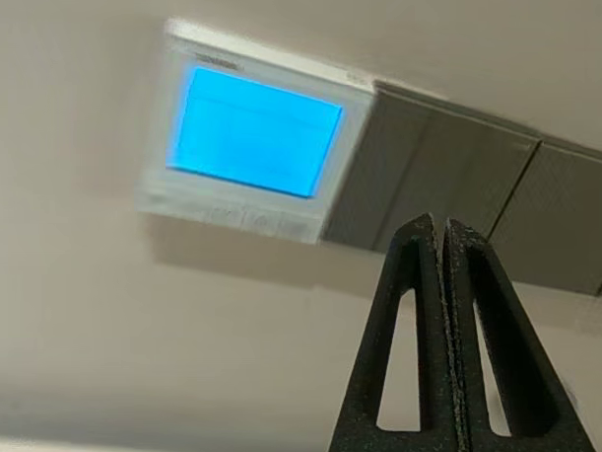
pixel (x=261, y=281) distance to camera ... 0.36 meters
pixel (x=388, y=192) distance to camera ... 0.31 meters
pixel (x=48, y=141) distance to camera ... 0.31 meters
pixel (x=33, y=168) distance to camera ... 0.32 meters
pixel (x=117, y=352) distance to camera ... 0.39 meters
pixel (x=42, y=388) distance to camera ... 0.40 meters
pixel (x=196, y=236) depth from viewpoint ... 0.34 meters
